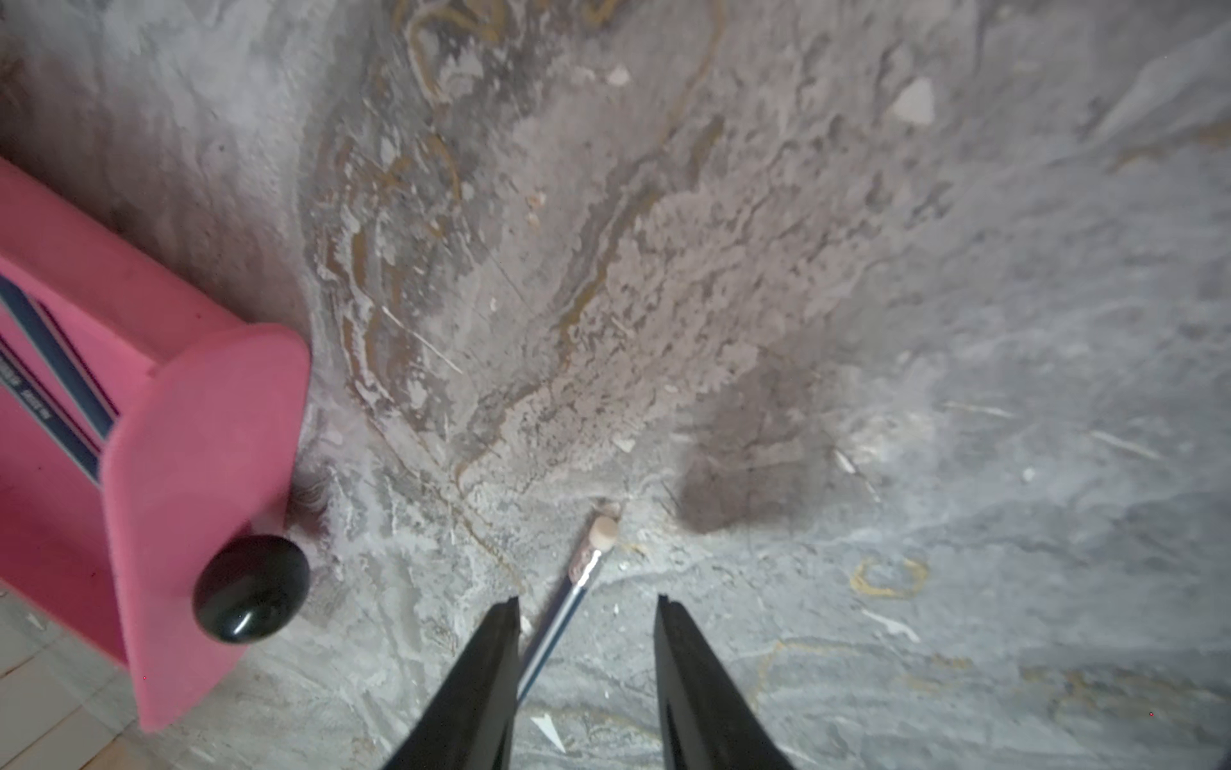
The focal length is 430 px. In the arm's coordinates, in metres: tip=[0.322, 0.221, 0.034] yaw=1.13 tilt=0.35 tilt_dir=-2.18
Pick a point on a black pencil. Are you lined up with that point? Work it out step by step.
Black pencil: pixel (581, 579)
Going straight down, the gripper lands at: (624, 544)
Gap right in the picture ~ -0.012 m
Gap up in the picture ~ -0.016 m
Picture right, in the arm's axes = (cos(yaw), sin(yaw)) = (cos(1.13), sin(1.13)) = (0.427, 0.904)
Picture up, in the arm's axes = (-sin(yaw), cos(yaw)) = (-0.904, 0.427)
Move = gap right * picture right + gap up * picture up = -0.012 * (0.427, 0.904) + (-0.016) * (-0.904, 0.427) = (0.009, -0.018) m
Goal = tip + move = (0.322, 0.221) + (0.009, -0.018) = (0.331, 0.203) m
Distance to move = sqrt(0.009**2 + (-0.018)**2) = 0.02012 m
Lined up (within 0.02 m)? 0.02012 >= 0.02, so no
